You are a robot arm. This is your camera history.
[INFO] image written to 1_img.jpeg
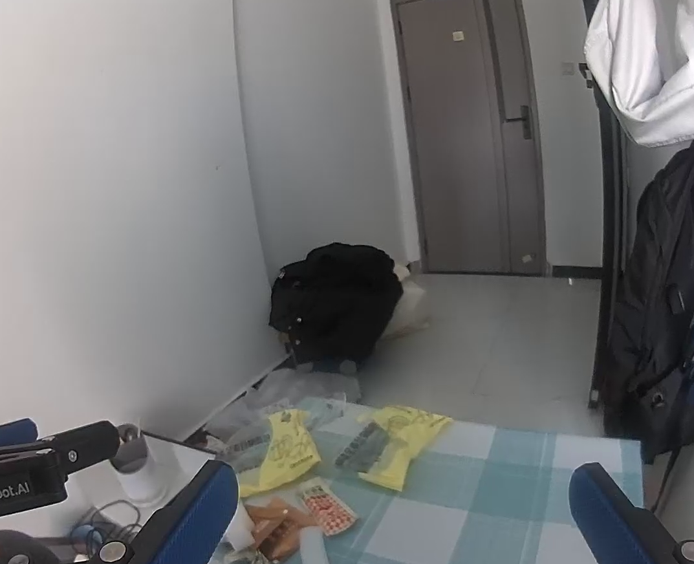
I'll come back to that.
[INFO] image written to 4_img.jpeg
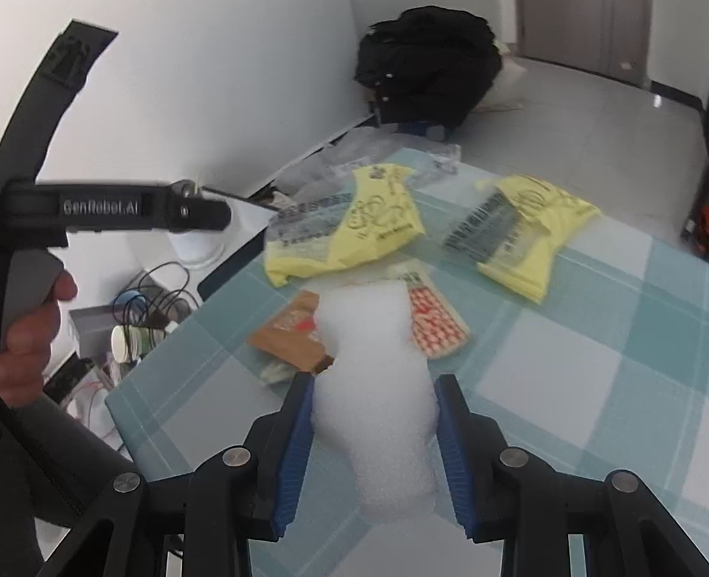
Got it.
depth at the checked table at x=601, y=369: 0.2 m
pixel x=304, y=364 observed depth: 0.2 m
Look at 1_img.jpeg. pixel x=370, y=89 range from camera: 2.3 m
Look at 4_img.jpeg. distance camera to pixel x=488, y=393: 0.2 m
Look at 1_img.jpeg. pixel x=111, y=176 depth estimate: 0.9 m
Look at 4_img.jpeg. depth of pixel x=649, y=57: 1.4 m
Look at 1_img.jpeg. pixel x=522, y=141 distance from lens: 2.2 m
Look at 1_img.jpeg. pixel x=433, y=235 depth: 2.7 m
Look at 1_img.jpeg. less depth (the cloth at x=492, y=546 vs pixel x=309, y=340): The cloth at x=492, y=546
